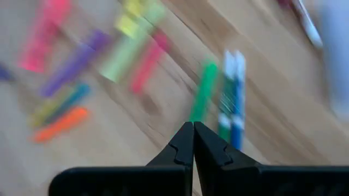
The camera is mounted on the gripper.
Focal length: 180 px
| the green marker at pixel [203, 93] z distance from camera | 21.4 centimetres |
| the spot at [327, 117] depth from viewpoint | 20.9 centimetres |
| point-to-point distance the spot at [241, 46]–the green marker at pixel [203, 93] | 8.1 centimetres |
| camera range to the spot at [215, 130] | 22.3 centimetres |
| the spot at [64, 117] z distance from camera | 24.2 centimetres |
| the spot at [241, 46] observed depth | 22.7 centimetres |
| the spot at [175, 86] depth from viewpoint | 23.3 centimetres |
